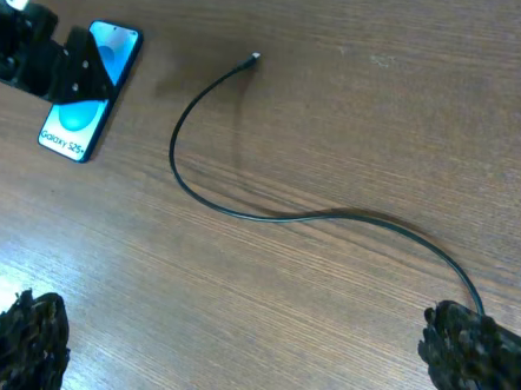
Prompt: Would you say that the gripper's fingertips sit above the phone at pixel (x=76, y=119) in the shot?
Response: No.

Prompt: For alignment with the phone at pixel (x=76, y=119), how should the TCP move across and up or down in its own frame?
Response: Shift 19.6 centimetres to the left and 4.6 centimetres down.

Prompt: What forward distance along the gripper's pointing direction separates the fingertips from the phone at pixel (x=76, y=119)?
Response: 33.3 centimetres from the fingertips.

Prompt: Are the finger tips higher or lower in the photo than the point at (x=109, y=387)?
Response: In the photo, the finger tips appear higher than the point at (x=109, y=387).

